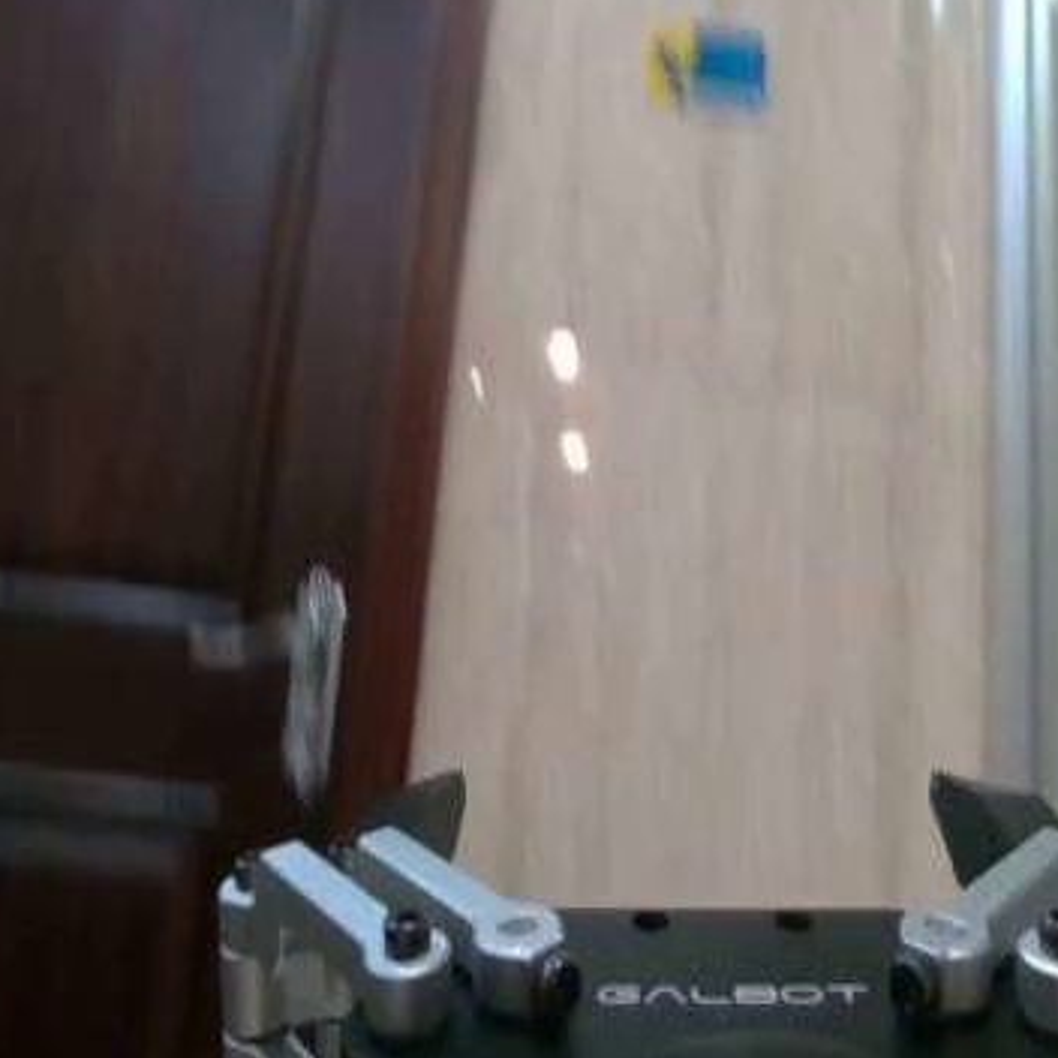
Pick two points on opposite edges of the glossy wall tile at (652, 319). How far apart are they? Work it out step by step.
Real size: about 51.8 cm
Endpoints: (462, 316), (988, 325)
Size in pixels = sqrt((988 - 462)^2 + (325 - 316)^2) = 526 px
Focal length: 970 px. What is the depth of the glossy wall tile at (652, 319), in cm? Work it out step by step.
Depth = focal length * real size / size in pixels = 970 * 51.8 / 526 = 95.5 cm
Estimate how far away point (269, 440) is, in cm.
99.7
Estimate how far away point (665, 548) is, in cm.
90.7
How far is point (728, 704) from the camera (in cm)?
88.6
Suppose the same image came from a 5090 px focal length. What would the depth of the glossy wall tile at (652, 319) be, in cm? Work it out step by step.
Depth = focal length * real size / size in pixels = 5090 * 51.8 / 526 = 501.3 cm
